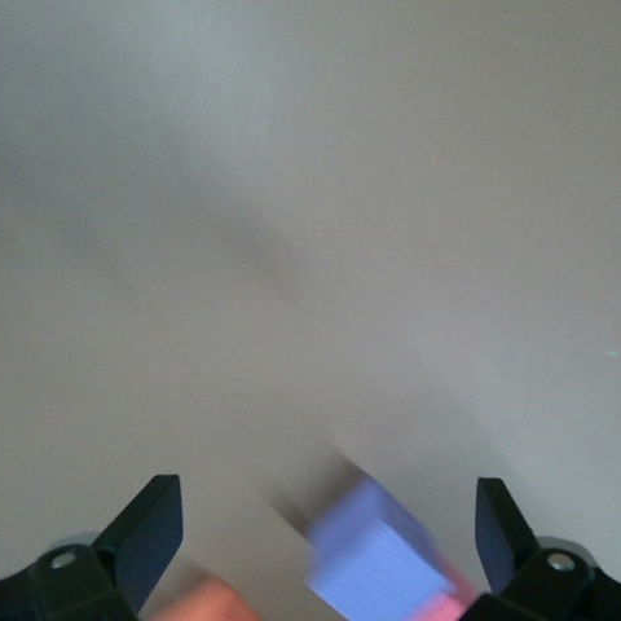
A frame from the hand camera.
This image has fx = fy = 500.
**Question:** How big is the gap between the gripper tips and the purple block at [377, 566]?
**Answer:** Something like 6.4 in.

